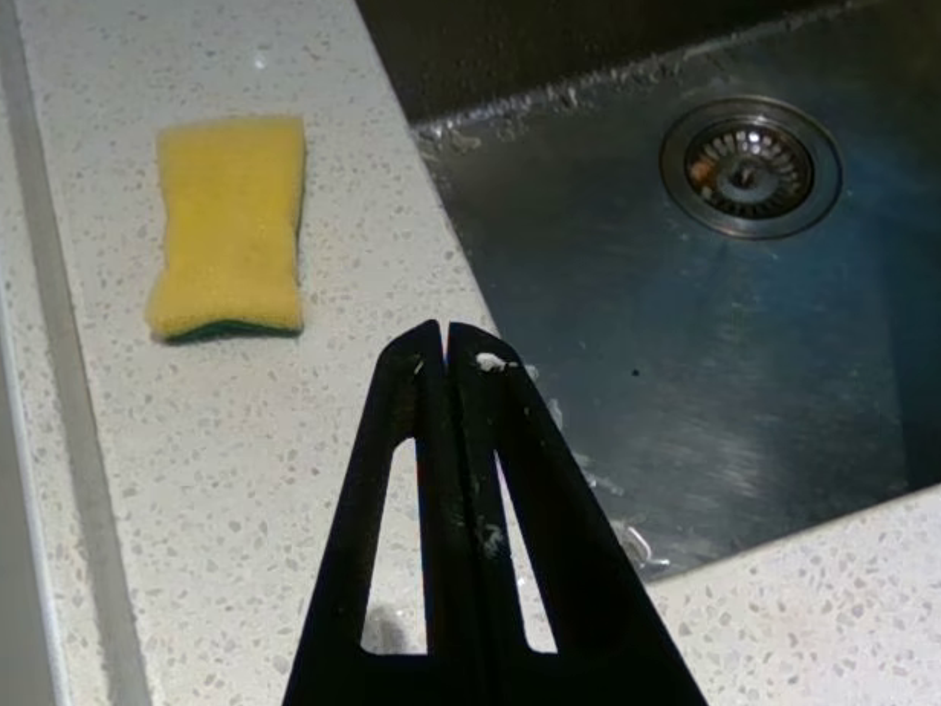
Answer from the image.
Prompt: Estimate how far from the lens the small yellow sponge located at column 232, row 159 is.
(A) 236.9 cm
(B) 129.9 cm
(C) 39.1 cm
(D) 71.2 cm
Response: (C) 39.1 cm

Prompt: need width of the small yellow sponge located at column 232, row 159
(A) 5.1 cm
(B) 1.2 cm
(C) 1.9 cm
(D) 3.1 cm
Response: (A) 5.1 cm

